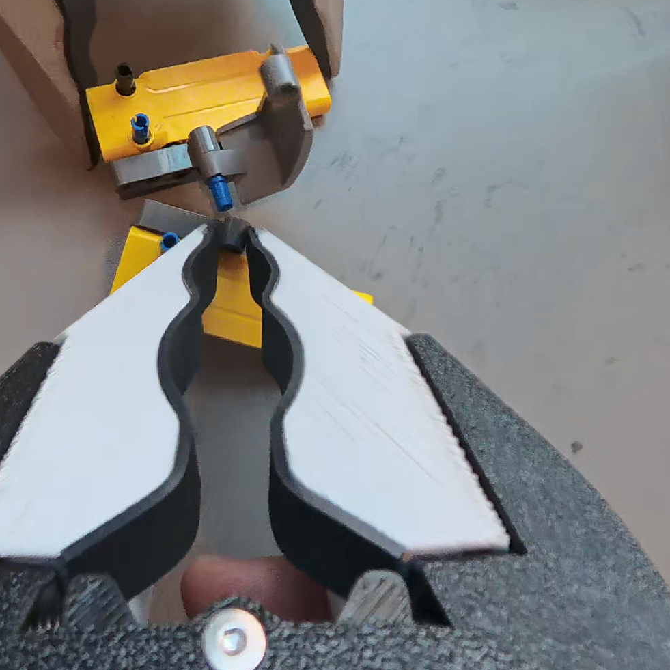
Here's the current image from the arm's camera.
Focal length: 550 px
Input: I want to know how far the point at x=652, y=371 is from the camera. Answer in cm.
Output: approximately 18.5 centimetres
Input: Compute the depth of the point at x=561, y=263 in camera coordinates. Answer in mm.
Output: approximately 184 millimetres
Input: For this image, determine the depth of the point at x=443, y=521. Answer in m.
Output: approximately 0.073 metres
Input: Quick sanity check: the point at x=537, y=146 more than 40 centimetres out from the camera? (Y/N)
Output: N
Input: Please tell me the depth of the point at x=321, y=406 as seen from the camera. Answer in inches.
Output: approximately 3.3 inches
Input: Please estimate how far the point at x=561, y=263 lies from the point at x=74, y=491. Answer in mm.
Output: approximately 160 millimetres
